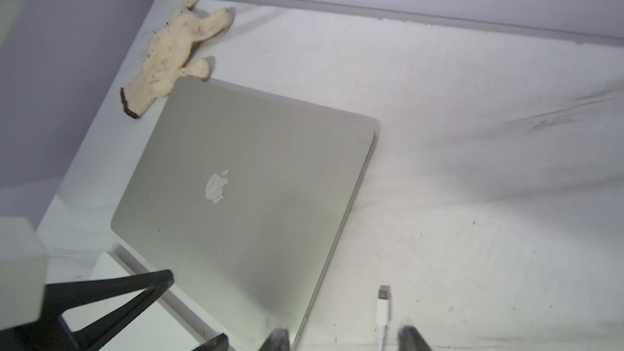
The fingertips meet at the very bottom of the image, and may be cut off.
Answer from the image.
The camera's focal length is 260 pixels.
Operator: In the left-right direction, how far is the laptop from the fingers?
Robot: 116 millimeters left
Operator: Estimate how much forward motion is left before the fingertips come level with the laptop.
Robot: 177 millimeters
